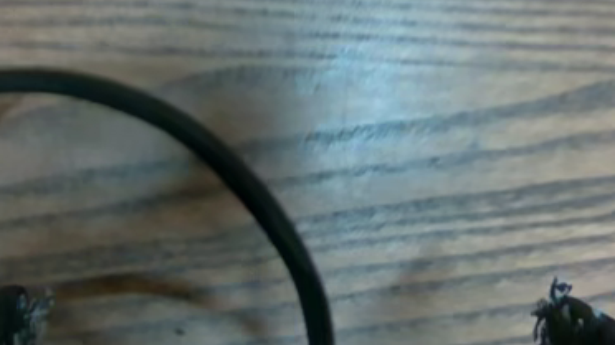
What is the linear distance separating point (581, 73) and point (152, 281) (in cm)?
12.5

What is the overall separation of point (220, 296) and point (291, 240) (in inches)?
0.90

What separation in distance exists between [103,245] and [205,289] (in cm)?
2.8

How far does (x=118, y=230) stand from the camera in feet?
0.442

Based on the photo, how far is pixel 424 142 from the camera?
14.1 cm

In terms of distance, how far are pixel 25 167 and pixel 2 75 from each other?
24 millimetres

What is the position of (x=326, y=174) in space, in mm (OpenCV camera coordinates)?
(5, 0, 139)

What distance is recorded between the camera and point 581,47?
143mm

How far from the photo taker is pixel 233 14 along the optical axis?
0.135 meters

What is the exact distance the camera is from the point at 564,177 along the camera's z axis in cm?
14.5

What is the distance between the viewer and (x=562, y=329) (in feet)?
0.306

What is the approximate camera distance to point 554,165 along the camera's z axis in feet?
0.474

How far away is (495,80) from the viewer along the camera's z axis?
0.142m

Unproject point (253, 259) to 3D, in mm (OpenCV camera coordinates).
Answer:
(-14, 22, 138)

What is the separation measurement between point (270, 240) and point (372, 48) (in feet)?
0.184

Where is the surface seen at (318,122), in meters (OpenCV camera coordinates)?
(0.003, -0.013, 0.138)

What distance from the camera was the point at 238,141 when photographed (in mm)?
136

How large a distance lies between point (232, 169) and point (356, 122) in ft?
0.111
